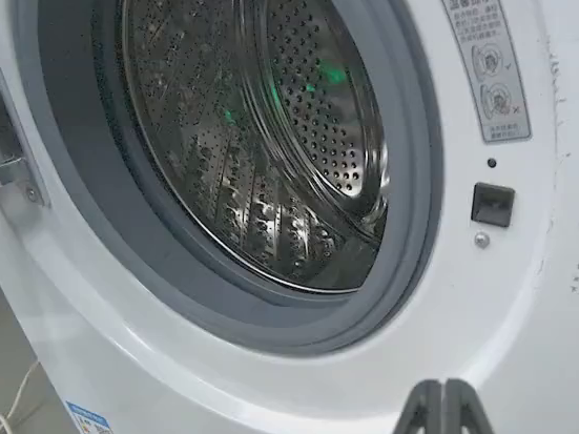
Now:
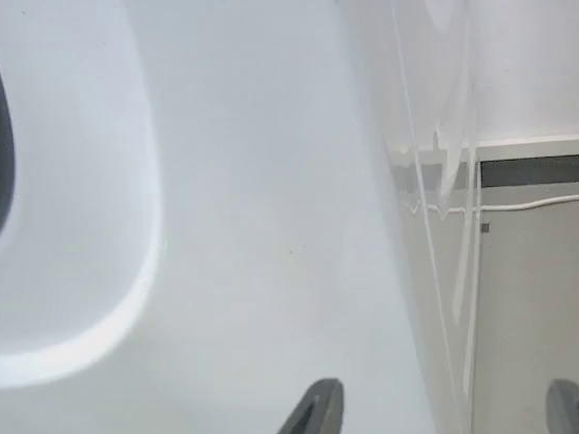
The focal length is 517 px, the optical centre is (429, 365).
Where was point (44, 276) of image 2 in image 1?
[348, 384]
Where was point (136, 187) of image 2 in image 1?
[452, 370]
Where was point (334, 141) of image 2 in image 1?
out of view
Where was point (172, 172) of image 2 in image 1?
[493, 383]
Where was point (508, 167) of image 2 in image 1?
out of view
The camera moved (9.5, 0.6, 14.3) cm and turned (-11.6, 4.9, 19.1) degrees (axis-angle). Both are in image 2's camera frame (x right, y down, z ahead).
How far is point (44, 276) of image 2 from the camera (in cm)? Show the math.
Match in image 1: (348, 384)
Lens distortion: too large to triangulate
Estimated depth ≈ 26.6 cm
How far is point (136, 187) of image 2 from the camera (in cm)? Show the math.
Match in image 1: (452, 370)
Lens distortion: small
Corrected for the turn = (452, 370) rotated by (11.6, -4.9, -19.1) degrees = (391, 265)
Parallax in x = 391 - 136 = 255 px
Pixels from centre = 391 - 429 = -38 px
Depth = (focal length · move right - pixels from centre · move ahead) / parallax = (517 · 9.5 - (-38) · 14.3) / 255 = (4911.5 - (-543.4)) / 255 = 5454.9 / 255 = 21.4 cm
